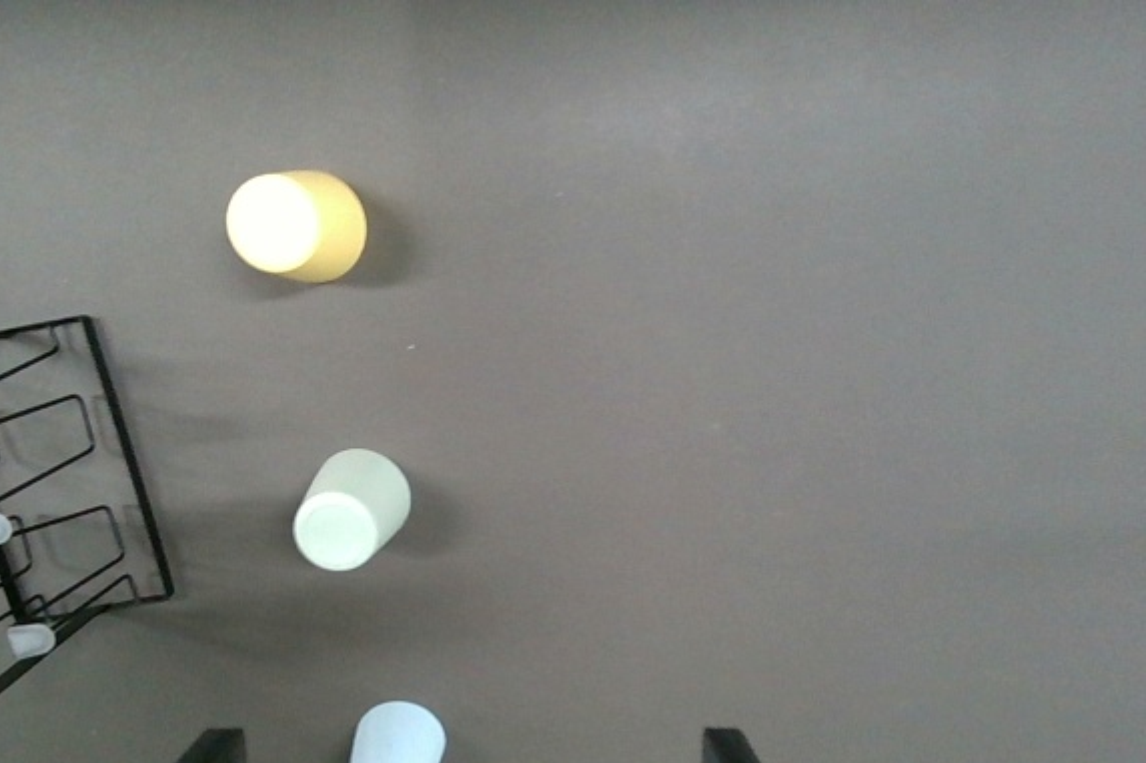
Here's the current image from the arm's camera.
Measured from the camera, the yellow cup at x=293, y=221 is 18.2in away.
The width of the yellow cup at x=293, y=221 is 2.5in.
